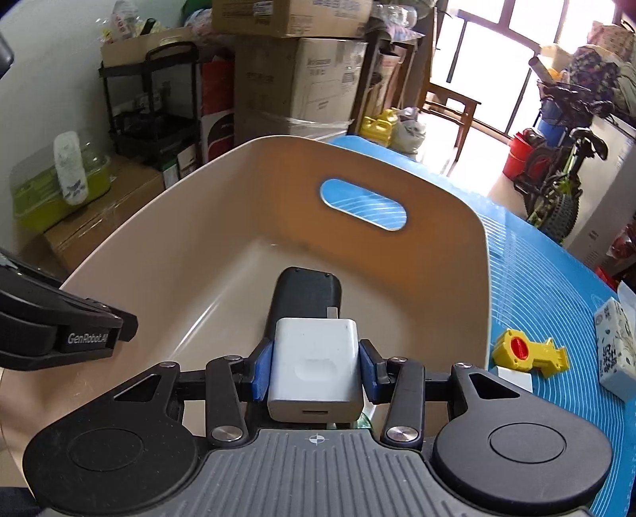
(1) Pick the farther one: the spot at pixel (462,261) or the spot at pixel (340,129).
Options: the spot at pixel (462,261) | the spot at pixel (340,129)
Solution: the spot at pixel (340,129)
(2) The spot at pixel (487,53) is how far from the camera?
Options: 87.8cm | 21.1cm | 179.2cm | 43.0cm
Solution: 179.2cm
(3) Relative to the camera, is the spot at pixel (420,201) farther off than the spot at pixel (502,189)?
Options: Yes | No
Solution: No
